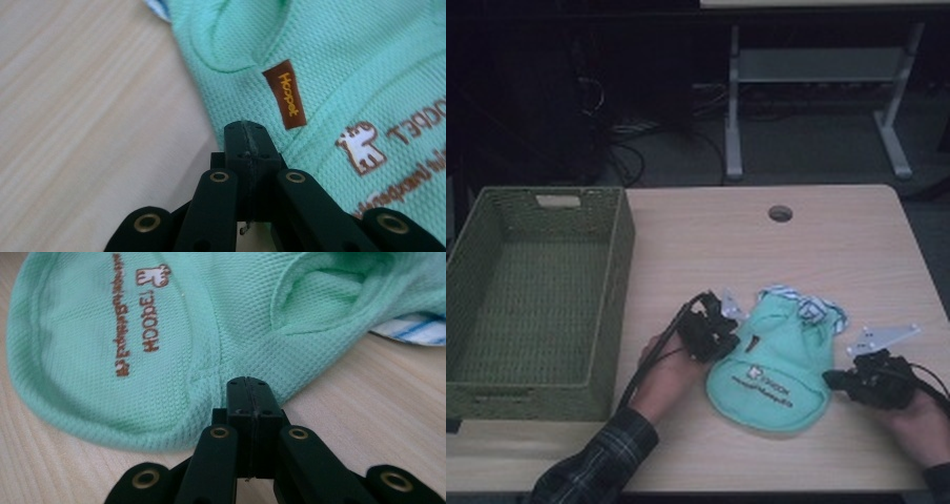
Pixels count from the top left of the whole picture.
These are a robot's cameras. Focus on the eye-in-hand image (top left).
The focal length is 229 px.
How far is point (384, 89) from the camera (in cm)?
9.8
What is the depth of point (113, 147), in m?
0.12
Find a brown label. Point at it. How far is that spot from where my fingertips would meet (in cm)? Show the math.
Where the fingertips would meet: at (242, 141), depth ≈ 11.4 cm
Brown label: at (284, 94), depth ≈ 10.0 cm
Ahead = object depth − fingertip depth = 10.0 − 11.4 = -1.4 cm
Right of the fingertips ≈ 1.7 cm
Down from the fingertips ≈ -2.1 cm
Distance = √(ahead² + right² + down²) = √((-1.4)² + 1.7² + (-2.1)²) = 3.0 cm
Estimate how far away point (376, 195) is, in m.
0.09
